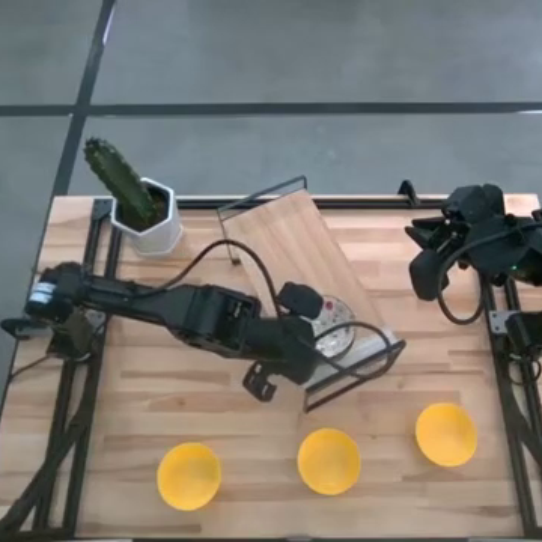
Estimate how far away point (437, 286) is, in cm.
62.3
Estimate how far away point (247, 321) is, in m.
0.605
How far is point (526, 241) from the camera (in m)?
0.494
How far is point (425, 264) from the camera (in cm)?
60.4
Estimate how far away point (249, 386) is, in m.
0.734
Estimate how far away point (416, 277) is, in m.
0.615
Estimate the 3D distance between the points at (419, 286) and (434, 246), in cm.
6.3
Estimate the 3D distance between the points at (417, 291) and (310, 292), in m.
0.154
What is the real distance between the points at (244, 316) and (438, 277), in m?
0.255
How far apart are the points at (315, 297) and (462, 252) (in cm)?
21.1
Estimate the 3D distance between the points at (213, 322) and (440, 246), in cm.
31.9
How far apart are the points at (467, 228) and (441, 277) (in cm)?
7.8
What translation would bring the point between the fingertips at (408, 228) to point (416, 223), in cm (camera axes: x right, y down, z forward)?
0.9, -0.6, -0.7
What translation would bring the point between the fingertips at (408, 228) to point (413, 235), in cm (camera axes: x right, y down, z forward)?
0.1, 1.3, -2.2
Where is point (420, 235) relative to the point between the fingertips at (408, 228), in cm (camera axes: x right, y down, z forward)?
0.6, 1.4, -4.2
